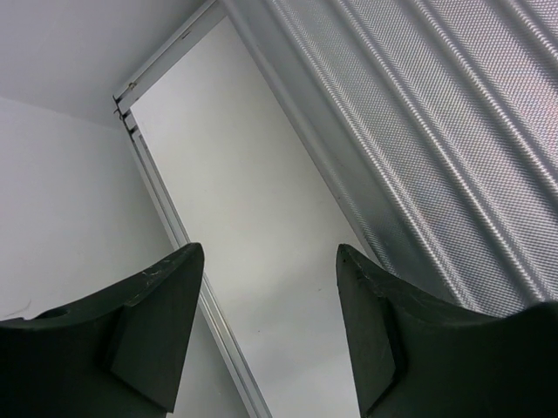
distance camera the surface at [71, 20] 0.412 m
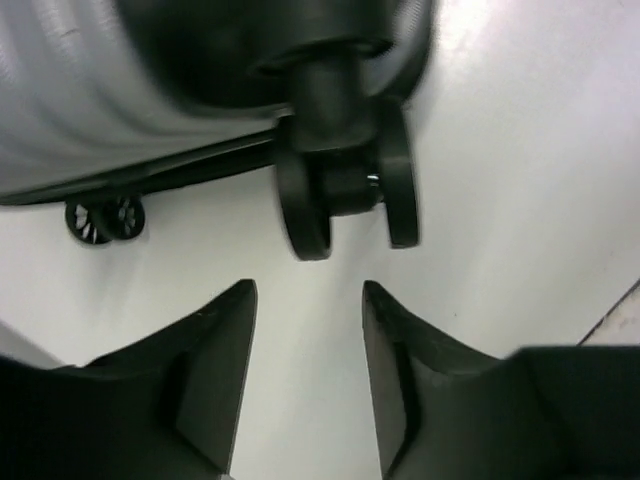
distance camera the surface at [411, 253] 0.311 m
